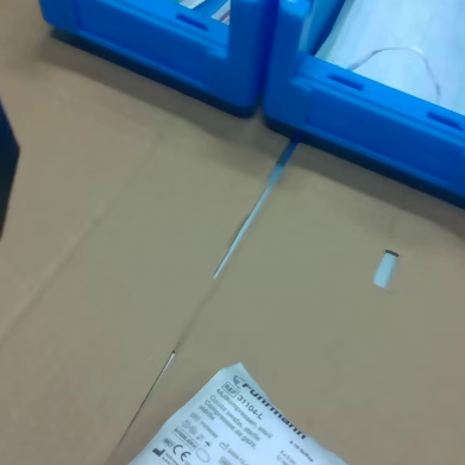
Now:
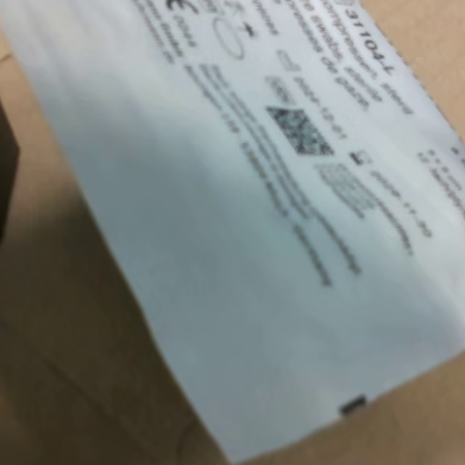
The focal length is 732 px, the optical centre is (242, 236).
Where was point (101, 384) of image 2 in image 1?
out of view
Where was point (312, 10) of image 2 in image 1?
[225, 409]
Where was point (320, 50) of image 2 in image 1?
[233, 427]
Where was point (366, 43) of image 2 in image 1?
[249, 408]
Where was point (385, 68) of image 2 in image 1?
[259, 416]
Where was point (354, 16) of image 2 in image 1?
[241, 397]
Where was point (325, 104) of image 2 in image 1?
[240, 456]
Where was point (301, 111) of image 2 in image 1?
out of view
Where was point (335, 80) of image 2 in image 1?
[241, 439]
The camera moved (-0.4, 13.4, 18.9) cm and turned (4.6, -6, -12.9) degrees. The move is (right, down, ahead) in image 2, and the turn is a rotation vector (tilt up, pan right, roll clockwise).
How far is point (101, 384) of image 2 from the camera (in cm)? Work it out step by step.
Match in image 1: out of view, so can't triangulate
Depth by eye ≈ 10.2 cm
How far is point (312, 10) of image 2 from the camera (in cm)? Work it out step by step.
Match in image 1: (225, 409)
Lens distortion: small
With the camera's turn undone = (225, 409) rotated by (-4.6, 6, 12.9) degrees = (256, 472)
Parallax in y = 472 − 10 = 462 px
Pixels from centre = 472 − 236 = 236 px
Depth = (focal length × move down − pixels from centre × move ahead) / parallax = (732 × 13.4 − 236 × 18.9) / 462 = (9808.8 − 4460.4) / 462 = 5348.4 / 462 = 11.6 cm
